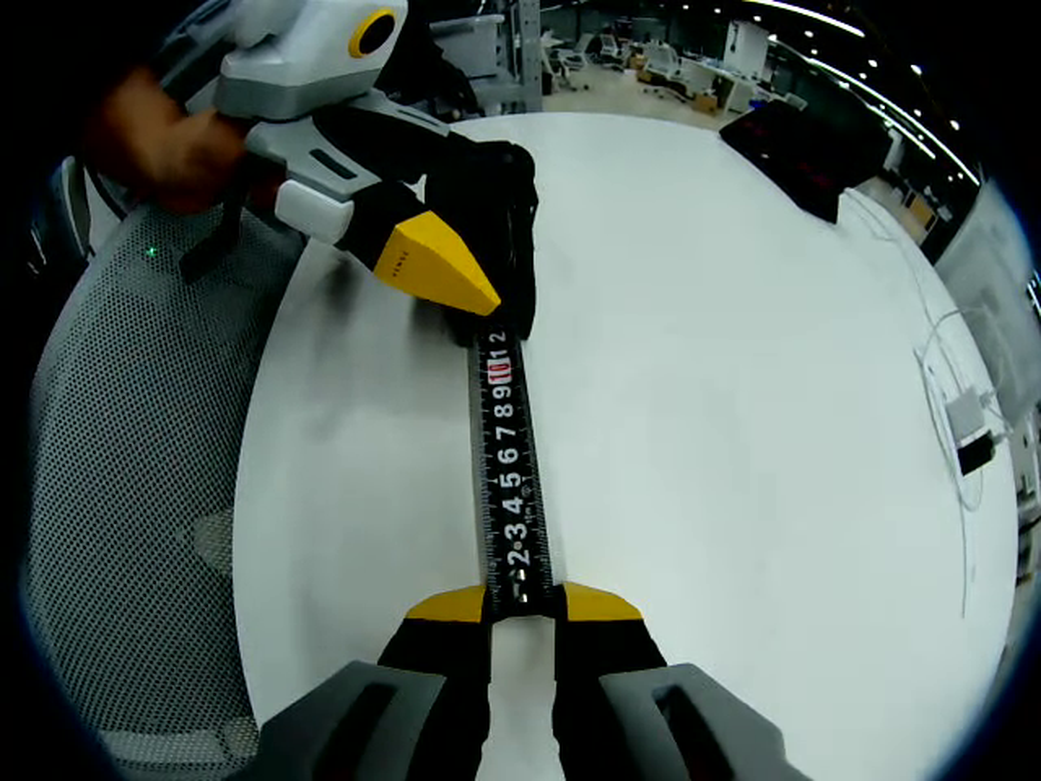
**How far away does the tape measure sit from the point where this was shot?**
10.9 cm

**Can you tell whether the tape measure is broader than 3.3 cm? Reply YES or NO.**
NO

